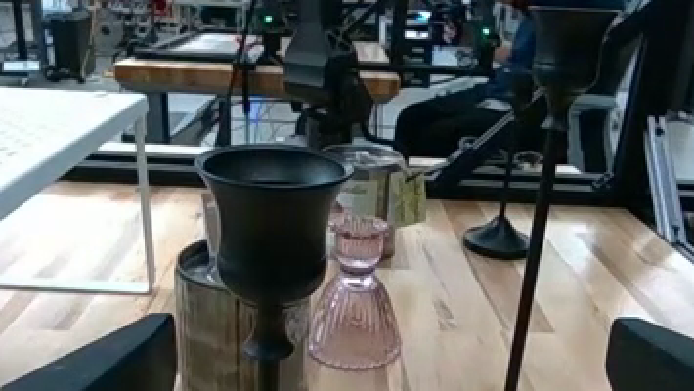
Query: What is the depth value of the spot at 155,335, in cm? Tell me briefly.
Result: About 9.4 cm from the camera.
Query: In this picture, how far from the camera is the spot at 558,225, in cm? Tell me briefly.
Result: That's 68.2 cm.
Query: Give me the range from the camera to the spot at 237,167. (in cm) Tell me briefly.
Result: I'd say 13.3 cm.
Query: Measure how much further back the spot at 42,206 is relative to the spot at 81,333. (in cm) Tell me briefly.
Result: By about 23.4 cm.
